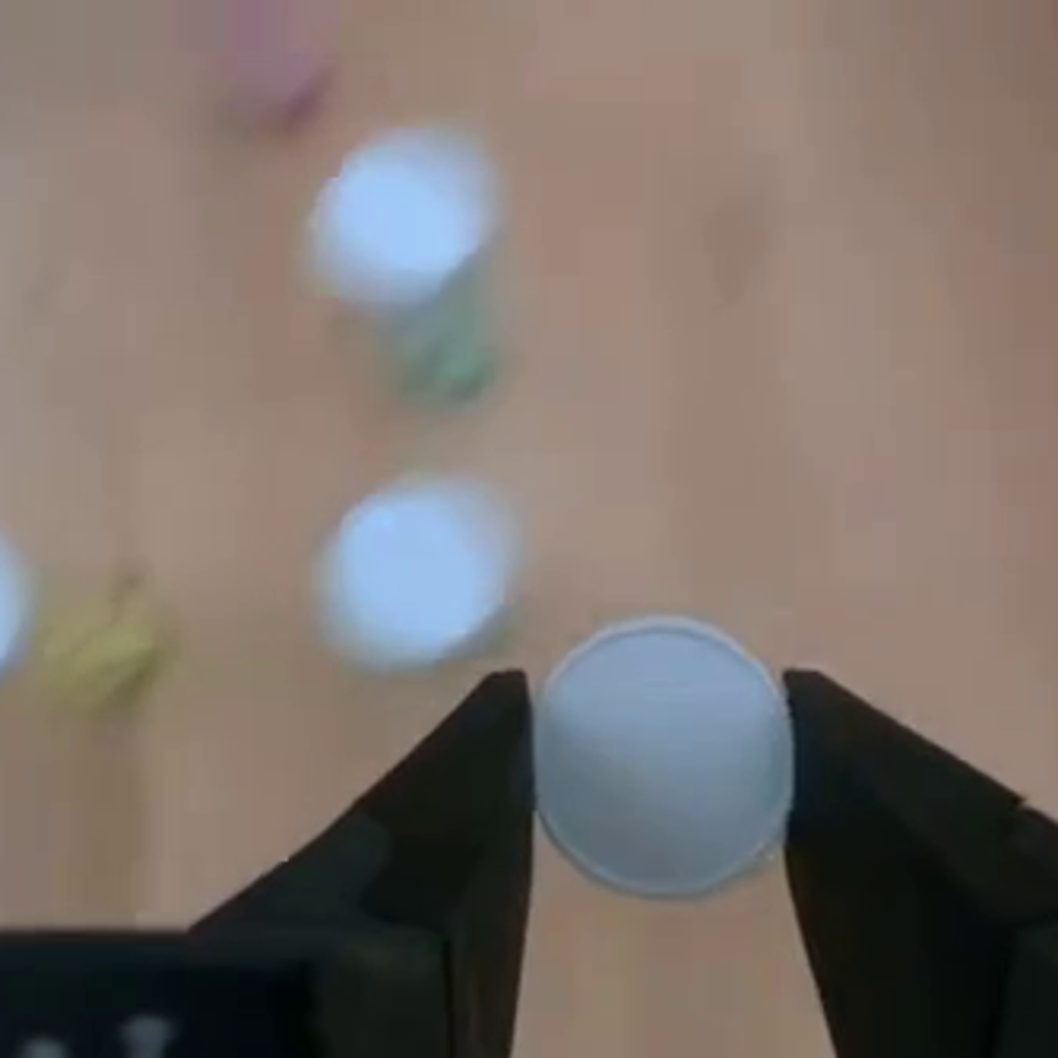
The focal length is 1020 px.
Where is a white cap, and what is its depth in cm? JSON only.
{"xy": [663, 739], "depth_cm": 9.9}
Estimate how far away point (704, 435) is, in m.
0.22
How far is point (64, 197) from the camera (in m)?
0.23
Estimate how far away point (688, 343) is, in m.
0.22
